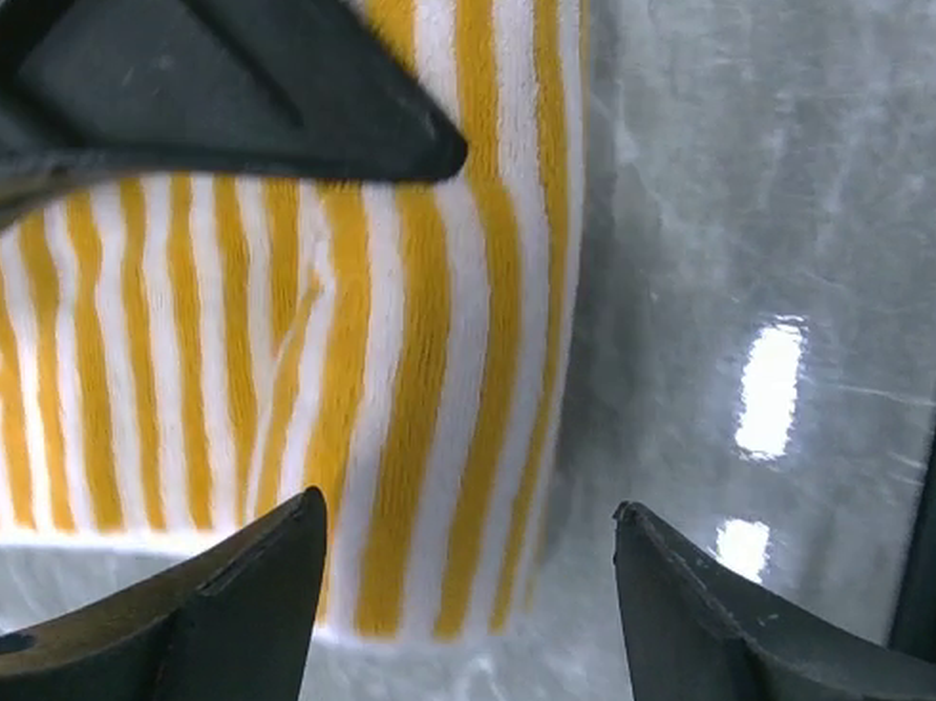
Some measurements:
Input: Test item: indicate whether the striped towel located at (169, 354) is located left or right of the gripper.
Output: left
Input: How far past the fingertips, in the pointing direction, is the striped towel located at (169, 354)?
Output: ~7.9 cm
